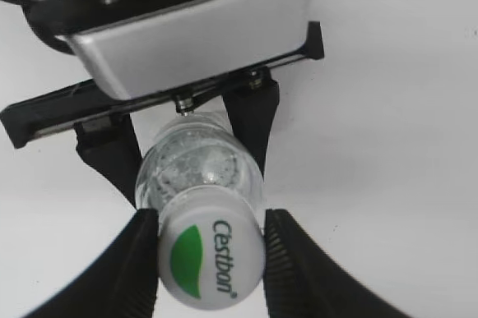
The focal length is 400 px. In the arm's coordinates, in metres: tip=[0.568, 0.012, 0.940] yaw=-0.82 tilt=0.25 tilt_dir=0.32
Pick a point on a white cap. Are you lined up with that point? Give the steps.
White cap: pixel (211, 257)
Spot straight below the gripper: (213, 240)
Offset right in the picture ≈ -0.002 m
Offset up in the picture ≈ -0.001 m
Picture right, in the arm's axes = (cos(yaw), sin(yaw)) = (cos(-0.82), sin(-0.82)) = (0.682, -0.731)
Picture up, in the arm's axes = (-sin(yaw), cos(yaw)) = (0.731, 0.682)
Move = offset right · picture right + offset up · picture up = -0.002 · (0.682, -0.731) + (-0.001) · (0.731, 0.682) = (-0.002, 0.001) m
Target = tip + move = (0.568, 0.012) + (-0.002, 0.001) = (0.566, 0.013) m
Distance to move = √((-0.002)² + 0.001²) = 0.002 m
Lined up (within 0.02 m)? 0.002 < 0.02, so yes
